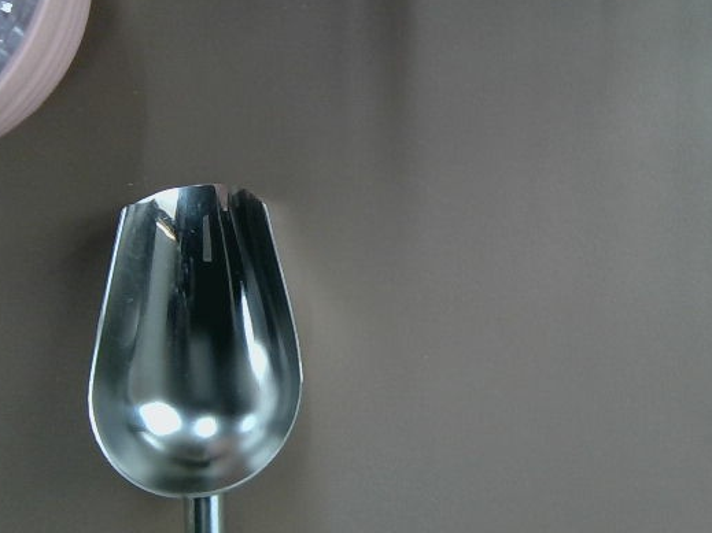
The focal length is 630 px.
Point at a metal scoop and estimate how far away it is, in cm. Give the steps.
Pixel: (200, 344)
Edge pixels: (178, 498), (226, 189)
Apparent size = sqrt((226 - 178)^2 + (498 - 189)^2) = 313 px
Physical size ≈ 14.8 cm
Depth = focal length * physical size / apparent size = 630 * 14.8 / 313 = 29.8 cm
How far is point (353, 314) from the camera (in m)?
0.34
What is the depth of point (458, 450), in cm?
34.1
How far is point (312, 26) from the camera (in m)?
0.33
